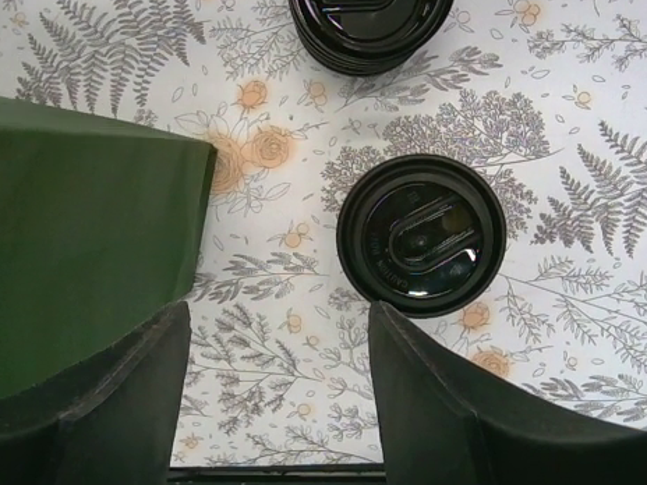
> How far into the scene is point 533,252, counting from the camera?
38.6 cm
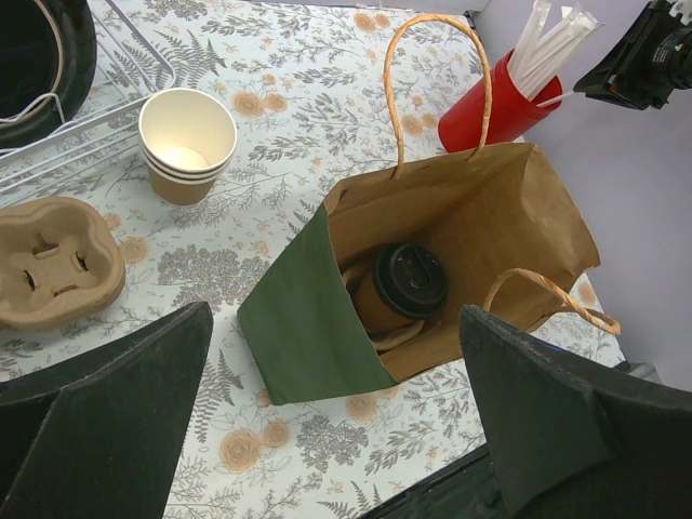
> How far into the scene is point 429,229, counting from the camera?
46.2 cm
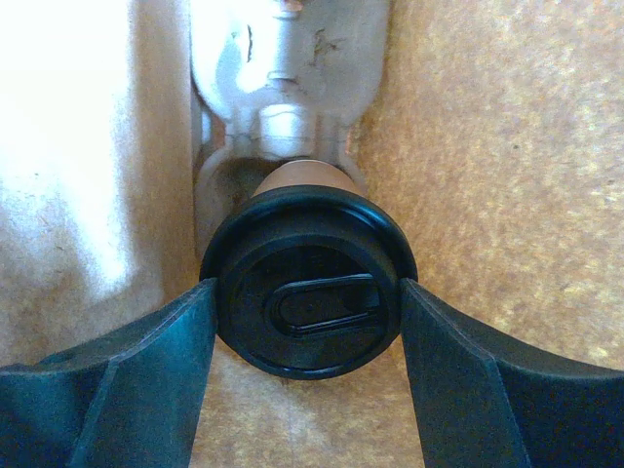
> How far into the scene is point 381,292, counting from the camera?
11.1 cm
